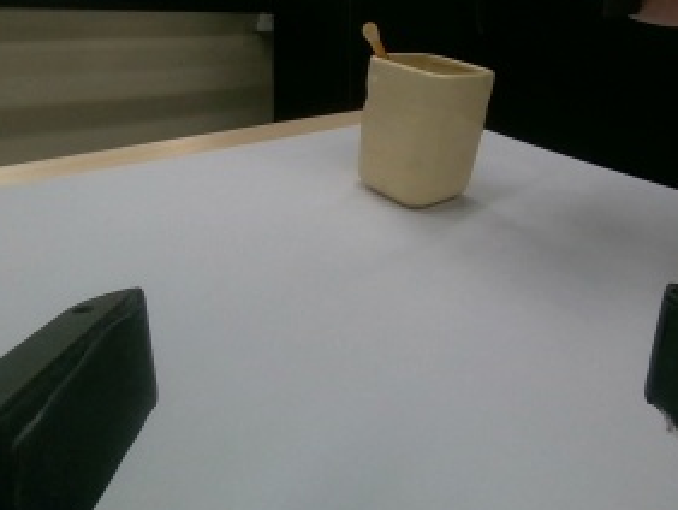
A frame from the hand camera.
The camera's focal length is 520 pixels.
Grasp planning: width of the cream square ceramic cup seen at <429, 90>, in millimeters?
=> Probably around 95 mm.
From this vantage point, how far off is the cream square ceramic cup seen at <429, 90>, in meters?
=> Maybe 0.38 m.
